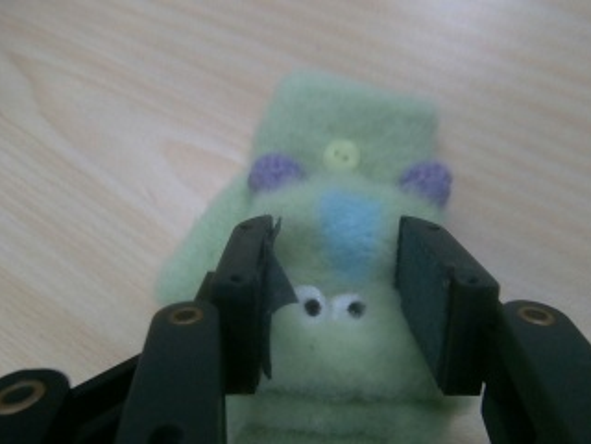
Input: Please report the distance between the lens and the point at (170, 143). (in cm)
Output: Close to 14.8 centimeters.
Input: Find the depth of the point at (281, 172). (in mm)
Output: Its depth is about 109 millimeters.
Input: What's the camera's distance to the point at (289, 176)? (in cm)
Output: The depth is 10.8 centimeters.
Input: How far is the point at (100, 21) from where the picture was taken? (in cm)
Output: 17.2 centimeters.
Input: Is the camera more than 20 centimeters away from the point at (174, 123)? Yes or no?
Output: No
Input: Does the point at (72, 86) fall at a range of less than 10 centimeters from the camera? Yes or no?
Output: No
